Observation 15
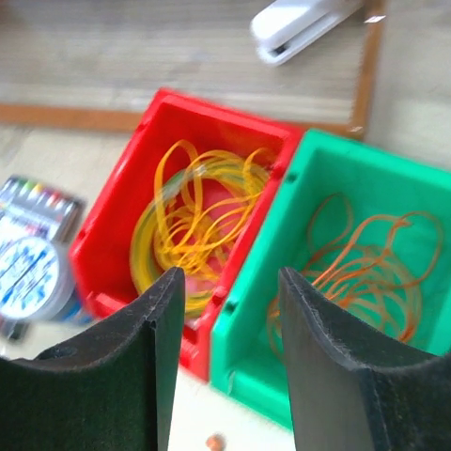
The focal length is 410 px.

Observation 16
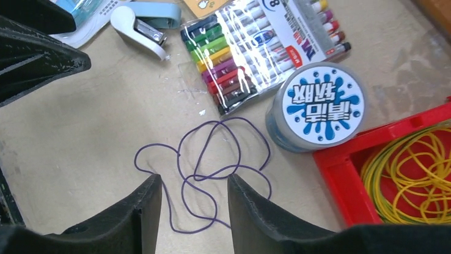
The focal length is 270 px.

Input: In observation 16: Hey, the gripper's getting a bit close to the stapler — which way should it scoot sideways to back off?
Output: right
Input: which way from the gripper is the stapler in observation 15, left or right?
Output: right
